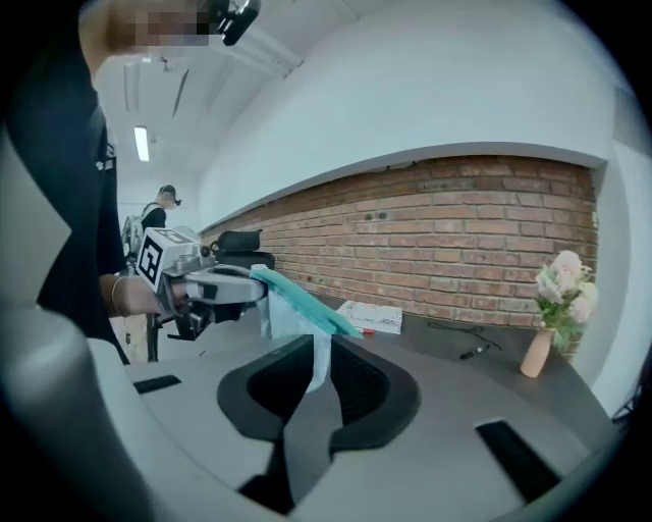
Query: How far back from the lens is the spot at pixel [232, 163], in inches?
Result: 60.6 inches
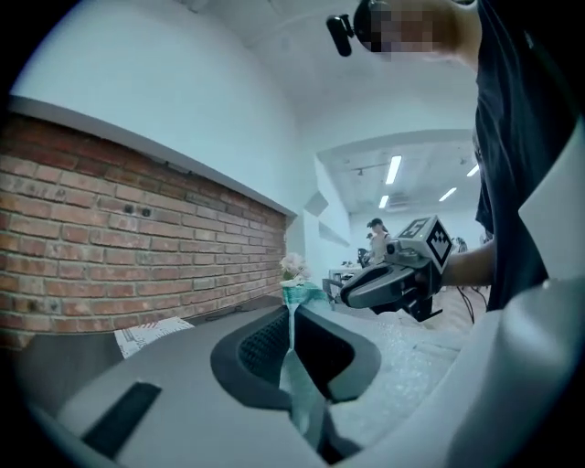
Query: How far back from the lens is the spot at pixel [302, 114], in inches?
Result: 59.0 inches
